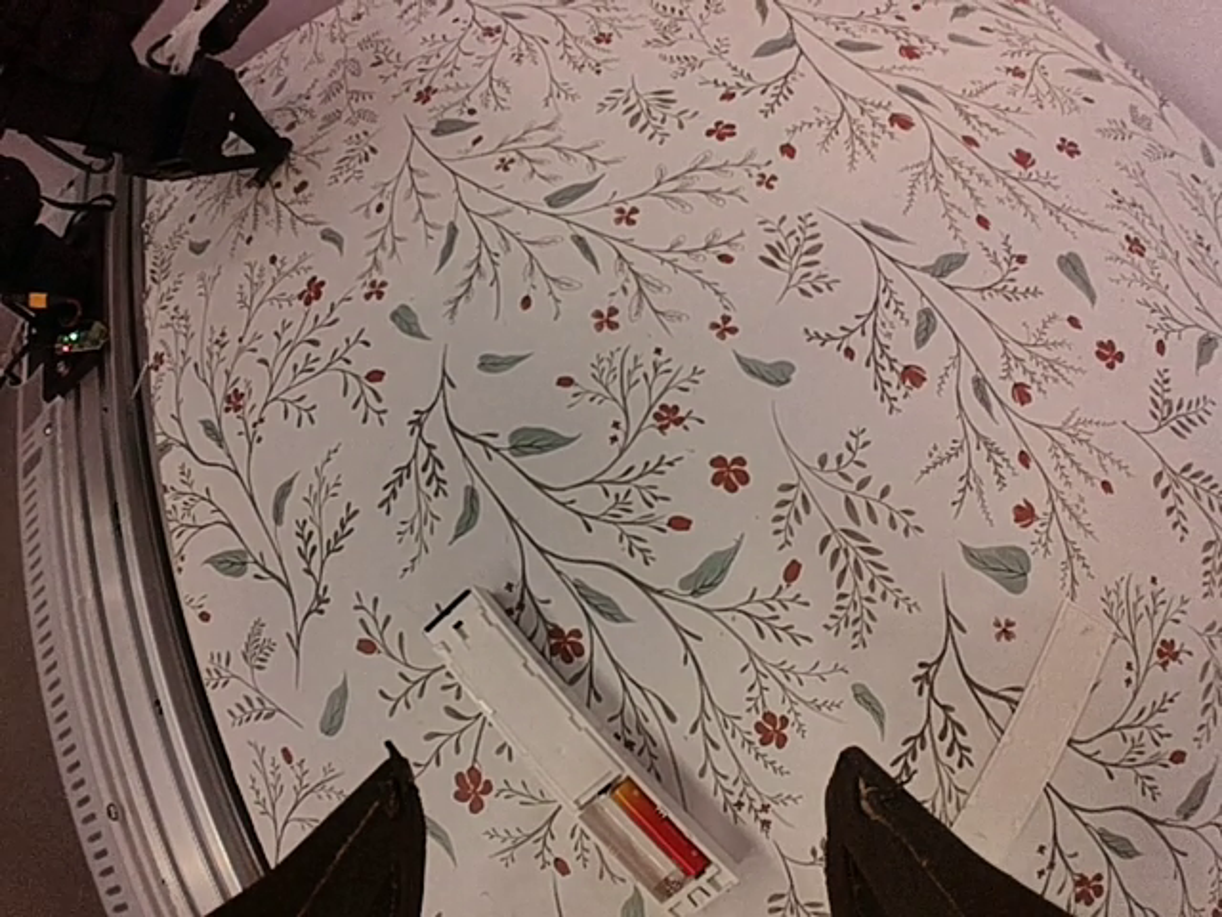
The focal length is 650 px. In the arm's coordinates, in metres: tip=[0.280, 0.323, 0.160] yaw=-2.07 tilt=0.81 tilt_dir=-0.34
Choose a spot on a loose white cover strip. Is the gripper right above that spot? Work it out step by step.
Loose white cover strip: pixel (1041, 736)
Spot straight below the gripper: (686, 726)
Offset right in the picture ≈ 0.145 m
Offset up in the picture ≈ -0.021 m
Picture right, in the arm's axes = (cos(yaw), sin(yaw)) = (cos(-2.07), sin(-2.07)) = (-0.479, -0.878)
Picture up, in the arm's axes = (-sin(yaw), cos(yaw)) = (0.878, -0.479)
Move = offset right × picture right + offset up × picture up = 0.145 × (-0.479, -0.878) + (-0.021) × (0.878, -0.479) = (-0.088, -0.117) m
Goal = tip + move = (0.280, 0.323) + (-0.088, -0.117) = (0.192, 0.206) m
Length of the move = √((-0.088)² + (-0.117)²) = 0.146 m
Lined up (within 0.02 m)? 0.146 ≥ 0.02, so no
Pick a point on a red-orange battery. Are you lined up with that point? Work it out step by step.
Red-orange battery: pixel (659, 833)
Spot straight below the gripper: (686, 726)
Offset right in the picture ≈ -0.008 m
Offset up in the picture ≈ -0.039 m
Picture right, in the arm's axes = (cos(yaw), sin(yaw)) = (cos(-2.07), sin(-2.07)) = (-0.479, -0.878)
Picture up, in the arm's axes = (-sin(yaw), cos(yaw)) = (0.878, -0.479)
Move = offset right × picture right + offset up × picture up = -0.008 × (-0.479, -0.878) + (-0.039) × (0.878, -0.479) = (-0.030, 0.026) m
Goal = tip + move = (0.280, 0.323) + (-0.030, 0.026) = (0.250, 0.349) m
Length of the move = √((-0.030)² + 0.026²) = 0.040 m
Lined up (within 0.02 m)? 0.040 ≥ 0.02, so no
